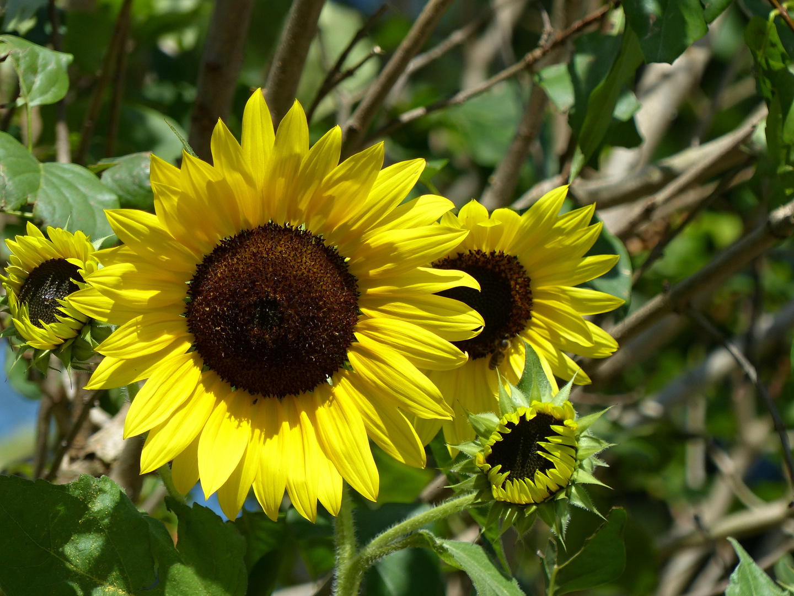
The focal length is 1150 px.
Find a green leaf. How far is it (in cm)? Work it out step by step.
Pixel: (608, 95)
Edges: (572, 175), (696, 0)
Size in the image = sqrt((696 - 572)^2 + (175 - 0)^2) = 214 px
Physical size ≈ 8.1 cm
Depth = focal length * physical size / size in the image = 1150 * 8.1 / 214 = 43.5 cm
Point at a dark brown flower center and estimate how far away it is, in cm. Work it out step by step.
Pixel: (272, 310)
Edges: (209, 254), (339, 367)
Size in the image = sqrt((339 - 209)^2 + (367 - 254)^2) = 172 px
Physical size ≈ 6.0 cm
Depth = focal length * physical size / size in the image = 1150 * 6.0 / 172 = 40.1 cm
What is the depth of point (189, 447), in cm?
38.3
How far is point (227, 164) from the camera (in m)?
0.376
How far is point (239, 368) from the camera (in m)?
0.401
